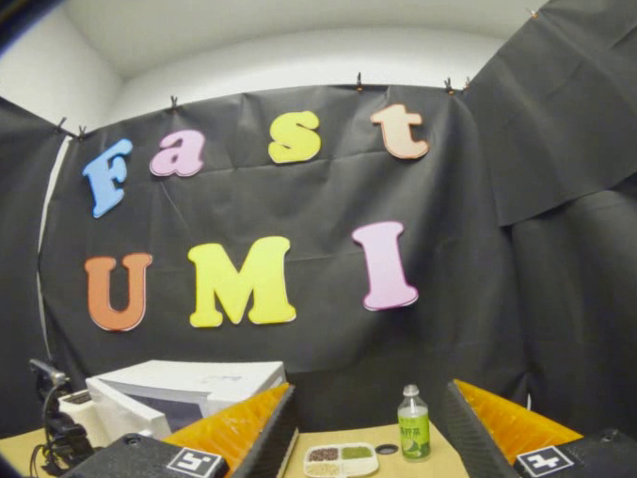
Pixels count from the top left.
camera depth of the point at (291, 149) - 108 cm
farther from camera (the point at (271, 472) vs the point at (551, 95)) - the point at (551, 95)
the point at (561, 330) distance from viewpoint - 56 cm
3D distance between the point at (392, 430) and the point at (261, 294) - 61 cm
